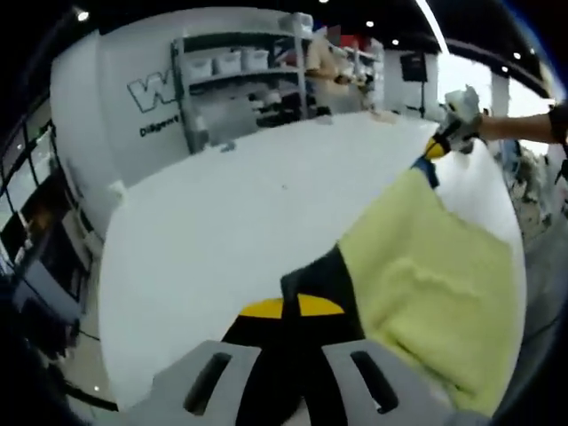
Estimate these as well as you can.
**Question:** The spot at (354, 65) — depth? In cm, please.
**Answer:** 258.0 cm, roughly.

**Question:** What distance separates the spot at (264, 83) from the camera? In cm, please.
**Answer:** 239.0 cm from the camera.

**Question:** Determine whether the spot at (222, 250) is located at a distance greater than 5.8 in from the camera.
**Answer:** Yes

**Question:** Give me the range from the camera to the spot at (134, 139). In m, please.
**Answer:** 1.591 m or so.

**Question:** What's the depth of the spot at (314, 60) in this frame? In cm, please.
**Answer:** The spot at (314, 60) sits about 117.3 cm away.

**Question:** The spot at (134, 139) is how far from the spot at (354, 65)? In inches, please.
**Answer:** Looks like 148.4 in.

